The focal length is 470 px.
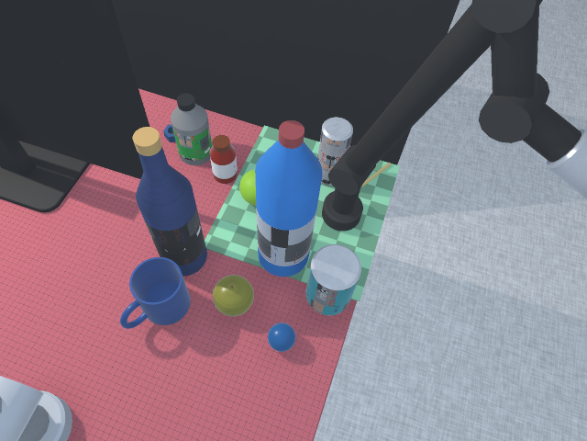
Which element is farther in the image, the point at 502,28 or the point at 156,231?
the point at 156,231

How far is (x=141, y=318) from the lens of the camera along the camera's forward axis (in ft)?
2.35

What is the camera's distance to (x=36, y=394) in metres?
0.56

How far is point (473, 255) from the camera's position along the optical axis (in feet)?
5.26

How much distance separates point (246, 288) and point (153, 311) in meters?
0.14

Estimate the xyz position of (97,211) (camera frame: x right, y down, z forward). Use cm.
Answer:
(-35.0, -1.6, 83.9)

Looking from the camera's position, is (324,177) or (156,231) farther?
(324,177)

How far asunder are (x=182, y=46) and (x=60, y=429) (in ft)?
3.38

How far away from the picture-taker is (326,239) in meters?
0.83

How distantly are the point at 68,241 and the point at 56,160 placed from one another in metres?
0.18

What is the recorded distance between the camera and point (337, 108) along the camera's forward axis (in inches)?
51.33

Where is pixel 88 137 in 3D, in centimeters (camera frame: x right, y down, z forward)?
(-31.7, -12.9, 72.8)

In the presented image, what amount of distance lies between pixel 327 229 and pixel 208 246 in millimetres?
212

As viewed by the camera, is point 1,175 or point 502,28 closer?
point 502,28

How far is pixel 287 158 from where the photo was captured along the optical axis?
56.2 cm

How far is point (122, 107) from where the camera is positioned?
636 mm

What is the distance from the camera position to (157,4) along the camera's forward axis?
1.23m
